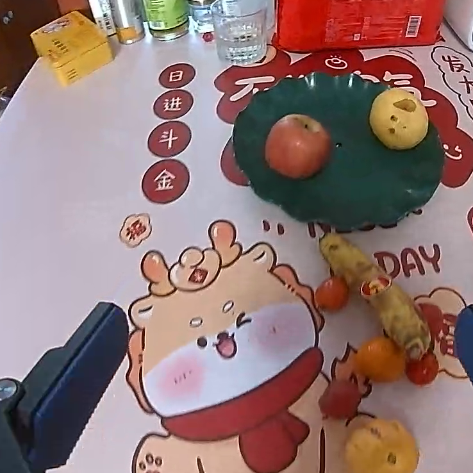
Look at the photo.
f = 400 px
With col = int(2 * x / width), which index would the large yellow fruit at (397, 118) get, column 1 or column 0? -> column 1
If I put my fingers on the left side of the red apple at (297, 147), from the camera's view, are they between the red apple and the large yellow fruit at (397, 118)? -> no
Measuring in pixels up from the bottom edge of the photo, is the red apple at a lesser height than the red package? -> yes
